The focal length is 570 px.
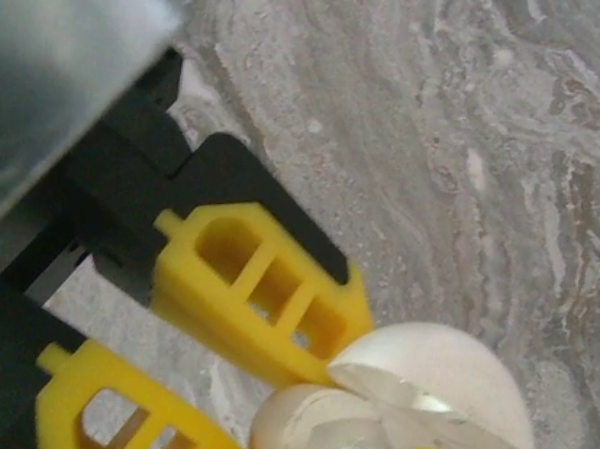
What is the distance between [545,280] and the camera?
35.5cm

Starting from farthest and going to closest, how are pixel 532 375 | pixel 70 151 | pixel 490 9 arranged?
pixel 490 9, pixel 532 375, pixel 70 151

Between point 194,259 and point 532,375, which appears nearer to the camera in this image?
point 194,259

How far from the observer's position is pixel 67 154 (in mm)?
89

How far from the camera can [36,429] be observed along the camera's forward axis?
82mm

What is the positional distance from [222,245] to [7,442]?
46 millimetres

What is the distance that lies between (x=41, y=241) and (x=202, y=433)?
5.3 cm

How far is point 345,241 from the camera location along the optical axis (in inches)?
13.53

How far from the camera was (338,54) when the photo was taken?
406 mm

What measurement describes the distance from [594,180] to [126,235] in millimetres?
392

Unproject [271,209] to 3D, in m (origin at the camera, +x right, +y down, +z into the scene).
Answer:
(-0.005, -0.003, 0.105)

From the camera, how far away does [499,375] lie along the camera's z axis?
0.100m

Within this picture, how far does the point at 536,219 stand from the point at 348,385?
315mm

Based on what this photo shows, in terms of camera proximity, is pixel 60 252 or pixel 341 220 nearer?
pixel 60 252

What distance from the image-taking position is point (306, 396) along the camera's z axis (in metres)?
0.099

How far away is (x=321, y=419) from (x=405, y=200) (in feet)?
0.910

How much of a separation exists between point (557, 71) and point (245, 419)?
355 mm

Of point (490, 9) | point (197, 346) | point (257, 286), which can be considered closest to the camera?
point (257, 286)

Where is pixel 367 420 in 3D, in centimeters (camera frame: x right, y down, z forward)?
(1.2, 3.6, 10.2)

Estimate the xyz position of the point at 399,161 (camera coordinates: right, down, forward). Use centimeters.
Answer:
(6.6, -4.2, 37.6)

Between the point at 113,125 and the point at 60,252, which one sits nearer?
the point at 113,125

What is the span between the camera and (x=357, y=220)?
35.1 cm

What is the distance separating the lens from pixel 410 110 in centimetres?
39.6
